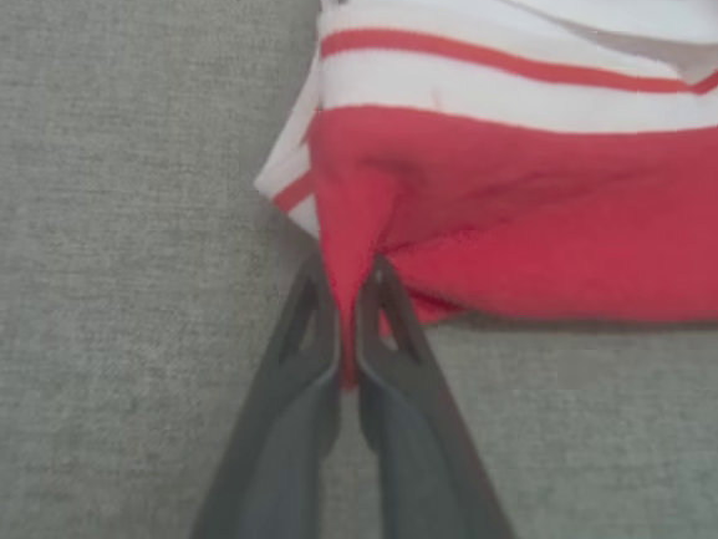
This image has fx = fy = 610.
Q: please estimate depth for the point at x=405, y=488
(Unit: meters) Answer in JSON.
A: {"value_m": 0.069}
Q: Not the pixel distance, the real one: how far is the point at x=706, y=127 from the point at x=224, y=176 (meters)? Answer in JSON.
A: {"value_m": 0.106}
Q: Estimate the true distance between the point at x=268, y=101 and the point at x=45, y=173. (Unit: meters) Answer in JSON.
A: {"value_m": 0.048}
Q: how far is the point at x=157, y=95 from the point at x=592, y=250 in real life
(Unit: meters) Answer in JSON.
A: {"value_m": 0.098}
Q: Guess how far the point at x=268, y=101 is from the lens. (Unit: meters) Answer in JSON.
A: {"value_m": 0.135}
Q: Depth of the point at x=45, y=173 from the viewer (meters)? Answer in JSON.
A: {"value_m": 0.119}
Q: How far into the scene is the point at x=224, y=176, counting from the camera (meters)? Answer in JSON.
A: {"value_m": 0.125}
Q: Estimate depth: the point at x=157, y=95. (Unit: meters) Answer in JSON.
A: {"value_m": 0.131}
